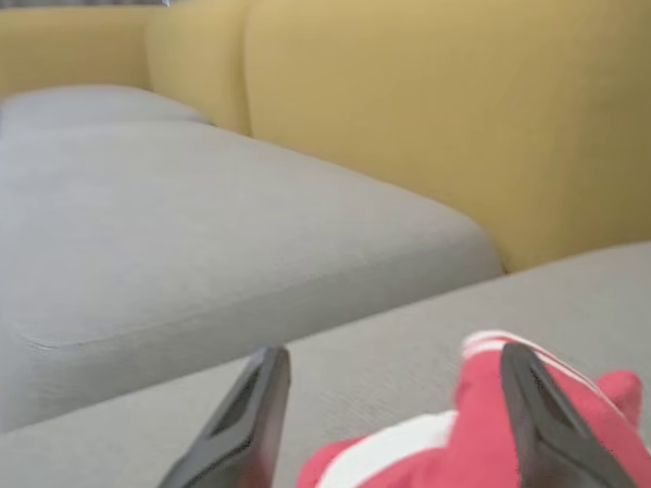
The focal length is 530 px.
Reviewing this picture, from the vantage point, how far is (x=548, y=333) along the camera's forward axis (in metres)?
0.321

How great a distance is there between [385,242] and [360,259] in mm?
44

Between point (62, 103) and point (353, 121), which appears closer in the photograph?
point (353, 121)

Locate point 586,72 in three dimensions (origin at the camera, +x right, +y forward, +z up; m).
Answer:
(0.291, 0.590, 0.192)

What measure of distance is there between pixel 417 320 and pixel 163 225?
349 mm

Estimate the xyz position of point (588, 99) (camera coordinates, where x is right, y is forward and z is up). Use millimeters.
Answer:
(297, 593, 164)

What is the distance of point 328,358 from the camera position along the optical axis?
32.0cm

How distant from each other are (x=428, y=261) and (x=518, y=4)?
1.088ft

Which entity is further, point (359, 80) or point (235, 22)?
point (235, 22)

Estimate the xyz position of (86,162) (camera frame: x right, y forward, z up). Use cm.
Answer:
(-37.6, 91.9, 12.6)

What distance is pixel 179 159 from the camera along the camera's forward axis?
92.3 cm

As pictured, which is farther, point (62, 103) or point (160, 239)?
point (62, 103)

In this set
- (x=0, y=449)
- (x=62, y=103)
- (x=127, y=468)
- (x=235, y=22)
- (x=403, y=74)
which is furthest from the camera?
(x=62, y=103)

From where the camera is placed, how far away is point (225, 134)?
4.030 ft

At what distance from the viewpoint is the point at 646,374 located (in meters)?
0.266

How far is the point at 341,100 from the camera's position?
1.067 metres

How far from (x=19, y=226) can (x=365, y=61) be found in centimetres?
60.0

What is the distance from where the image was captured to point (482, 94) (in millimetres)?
716

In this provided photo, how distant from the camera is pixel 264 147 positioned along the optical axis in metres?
1.069

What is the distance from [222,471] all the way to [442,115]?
2.550 ft

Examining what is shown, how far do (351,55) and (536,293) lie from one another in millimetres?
730

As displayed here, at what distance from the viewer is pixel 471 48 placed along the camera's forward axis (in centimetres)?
72.8

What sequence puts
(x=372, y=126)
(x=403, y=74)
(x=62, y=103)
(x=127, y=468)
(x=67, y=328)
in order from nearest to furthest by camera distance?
1. (x=127, y=468)
2. (x=67, y=328)
3. (x=403, y=74)
4. (x=372, y=126)
5. (x=62, y=103)
